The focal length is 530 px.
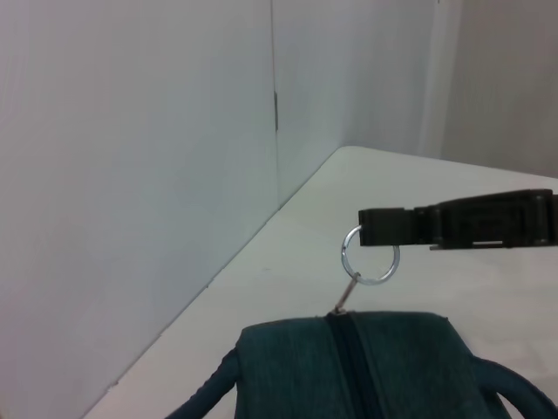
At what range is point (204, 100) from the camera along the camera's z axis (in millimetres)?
452

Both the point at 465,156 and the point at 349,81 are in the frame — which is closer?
the point at 349,81

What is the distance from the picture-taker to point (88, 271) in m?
0.376

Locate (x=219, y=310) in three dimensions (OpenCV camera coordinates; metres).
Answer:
(-0.051, 0.093, 0.504)

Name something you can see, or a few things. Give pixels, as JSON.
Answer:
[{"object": "zipper ring", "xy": [370, 264]}]

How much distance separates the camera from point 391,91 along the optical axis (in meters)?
0.973

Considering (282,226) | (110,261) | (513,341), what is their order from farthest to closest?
(282,226), (513,341), (110,261)

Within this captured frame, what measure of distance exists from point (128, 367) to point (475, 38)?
1.307 m

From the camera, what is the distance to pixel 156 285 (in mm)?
453

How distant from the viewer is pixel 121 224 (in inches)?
15.58

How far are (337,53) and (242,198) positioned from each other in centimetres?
26.3

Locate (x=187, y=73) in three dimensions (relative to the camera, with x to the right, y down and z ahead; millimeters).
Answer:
(-69, -110, 423)

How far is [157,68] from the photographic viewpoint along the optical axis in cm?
39.1

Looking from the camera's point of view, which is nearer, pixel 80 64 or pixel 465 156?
pixel 80 64

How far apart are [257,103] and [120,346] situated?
26.5 cm

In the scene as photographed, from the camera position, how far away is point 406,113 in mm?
1108

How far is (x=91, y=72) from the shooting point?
33.7 centimetres

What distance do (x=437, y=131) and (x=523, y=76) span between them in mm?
254
